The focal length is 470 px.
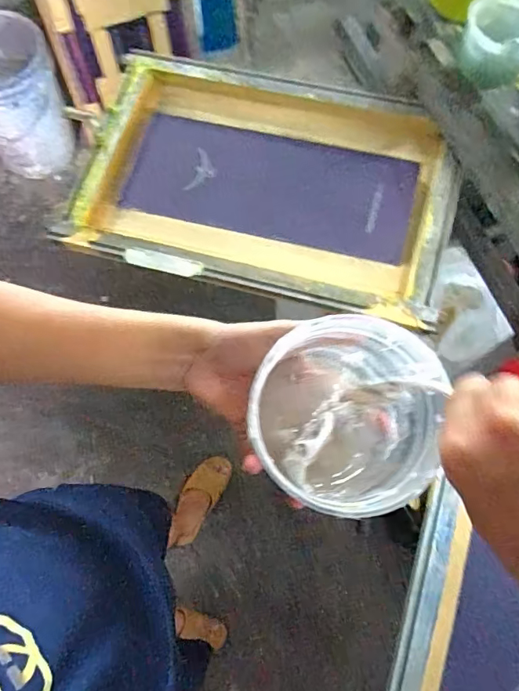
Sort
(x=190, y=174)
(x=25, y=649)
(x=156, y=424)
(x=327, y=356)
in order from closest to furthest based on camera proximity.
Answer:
1. (x=25, y=649)
2. (x=327, y=356)
3. (x=190, y=174)
4. (x=156, y=424)

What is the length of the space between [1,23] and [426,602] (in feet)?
6.619

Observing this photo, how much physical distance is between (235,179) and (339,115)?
0.747 feet

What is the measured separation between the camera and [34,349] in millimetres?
373

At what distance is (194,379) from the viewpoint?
1.226 ft

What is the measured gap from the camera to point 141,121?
0.966 metres

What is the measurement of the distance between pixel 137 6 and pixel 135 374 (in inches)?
63.09

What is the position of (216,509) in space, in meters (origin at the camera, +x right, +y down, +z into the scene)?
(-0.127, 0.487, 1.339)

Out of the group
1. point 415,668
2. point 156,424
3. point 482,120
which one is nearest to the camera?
point 415,668

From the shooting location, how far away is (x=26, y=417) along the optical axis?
57.45 inches

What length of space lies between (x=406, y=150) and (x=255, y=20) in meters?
1.453

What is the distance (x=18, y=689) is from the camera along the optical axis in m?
0.218

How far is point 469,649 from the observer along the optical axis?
25.58 inches

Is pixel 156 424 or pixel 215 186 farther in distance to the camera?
pixel 156 424

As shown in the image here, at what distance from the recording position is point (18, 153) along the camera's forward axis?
1.710 m

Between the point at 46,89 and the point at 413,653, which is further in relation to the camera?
the point at 46,89

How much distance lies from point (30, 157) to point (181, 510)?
4.379 feet

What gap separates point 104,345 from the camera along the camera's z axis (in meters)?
0.374

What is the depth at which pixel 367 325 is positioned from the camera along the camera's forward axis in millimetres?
310

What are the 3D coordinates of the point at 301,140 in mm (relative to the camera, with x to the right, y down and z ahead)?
(75, -367, 913)

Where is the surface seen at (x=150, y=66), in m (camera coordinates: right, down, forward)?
(-0.209, -0.525, 0.965)

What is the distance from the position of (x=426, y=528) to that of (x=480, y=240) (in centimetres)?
47.9

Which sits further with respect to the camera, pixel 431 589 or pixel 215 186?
pixel 215 186
